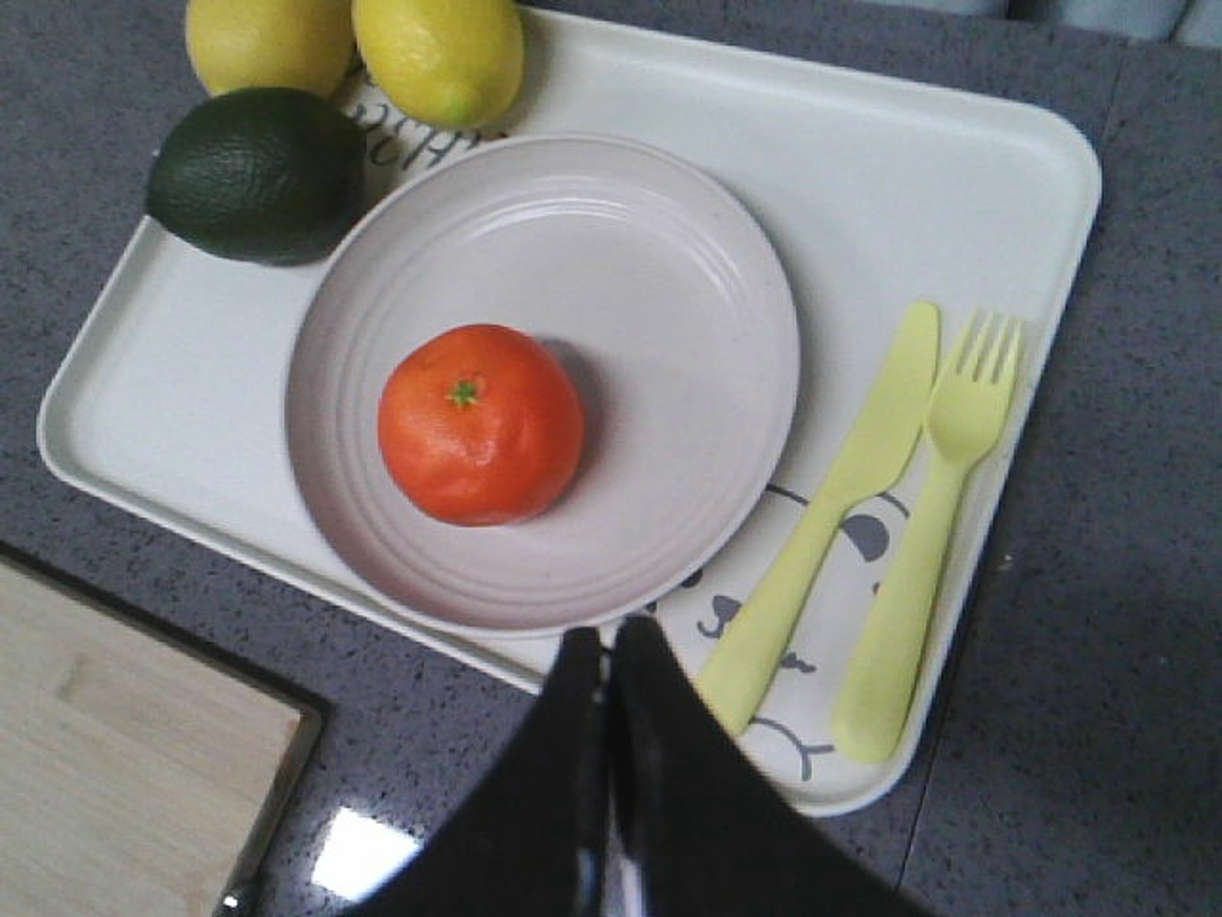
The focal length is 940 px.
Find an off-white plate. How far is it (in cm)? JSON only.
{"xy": [592, 243], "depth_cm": 38.8}
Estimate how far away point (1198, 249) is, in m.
0.34
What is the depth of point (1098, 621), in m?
0.30
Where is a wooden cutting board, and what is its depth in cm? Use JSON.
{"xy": [149, 765], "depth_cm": 34.2}
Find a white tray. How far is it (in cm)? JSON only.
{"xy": [898, 191], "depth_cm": 36.4}
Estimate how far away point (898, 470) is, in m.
0.33
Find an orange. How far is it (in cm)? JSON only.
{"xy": [482, 419], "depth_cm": 30.6}
